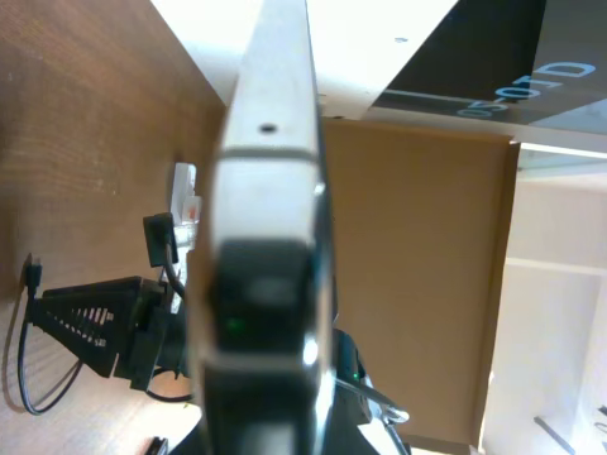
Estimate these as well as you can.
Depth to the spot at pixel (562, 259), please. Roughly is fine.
2.43 meters
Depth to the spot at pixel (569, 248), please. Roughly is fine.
2.43 meters
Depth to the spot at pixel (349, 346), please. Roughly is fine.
0.39 meters
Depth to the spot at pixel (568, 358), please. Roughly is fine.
2.68 meters
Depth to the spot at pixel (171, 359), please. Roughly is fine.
0.32 meters
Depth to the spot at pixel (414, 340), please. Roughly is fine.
1.10 meters
